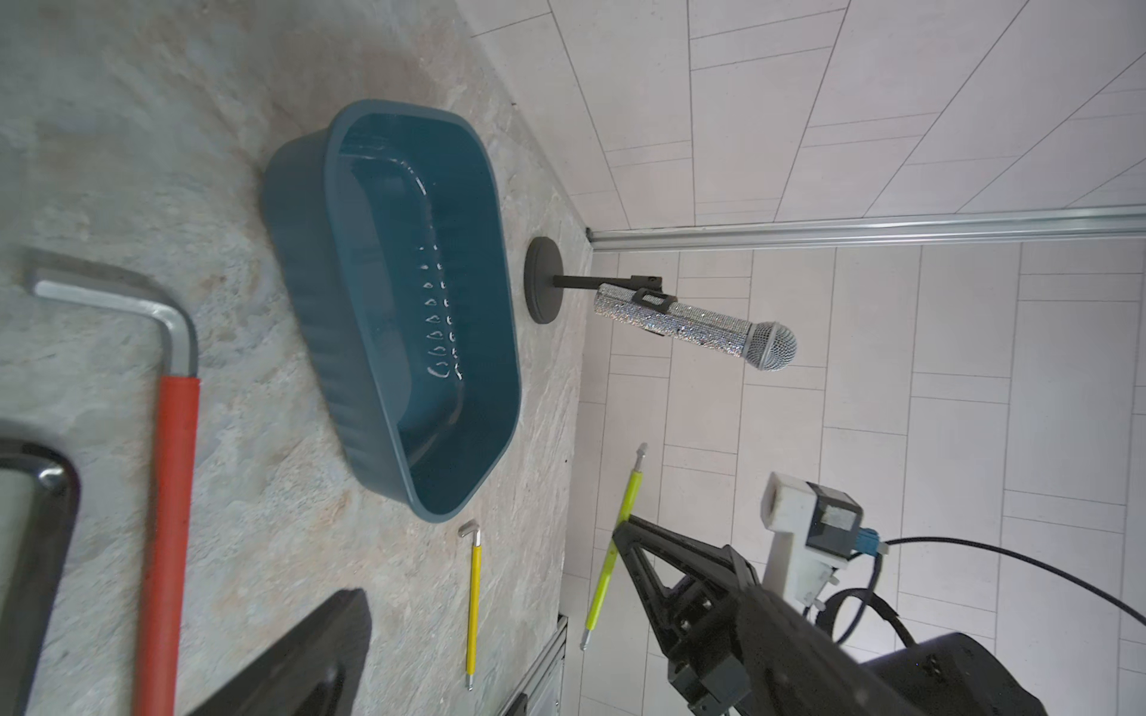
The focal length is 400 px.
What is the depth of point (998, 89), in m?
0.395
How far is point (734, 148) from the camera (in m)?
0.520
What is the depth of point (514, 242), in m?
0.479
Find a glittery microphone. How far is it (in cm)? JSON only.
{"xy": [761, 341], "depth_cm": 41.3}
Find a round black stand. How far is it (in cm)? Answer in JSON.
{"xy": [543, 257], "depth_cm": 52.7}
